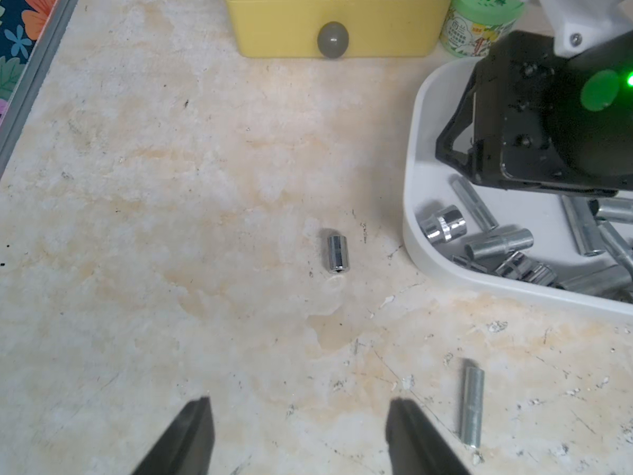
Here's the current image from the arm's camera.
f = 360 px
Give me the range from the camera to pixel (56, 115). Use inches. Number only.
13.9
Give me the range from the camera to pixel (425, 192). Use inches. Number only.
11.9
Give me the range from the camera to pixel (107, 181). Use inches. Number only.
12.7
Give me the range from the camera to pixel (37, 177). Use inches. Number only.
13.0
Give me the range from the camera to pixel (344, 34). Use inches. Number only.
12.1
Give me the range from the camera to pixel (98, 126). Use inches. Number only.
13.5
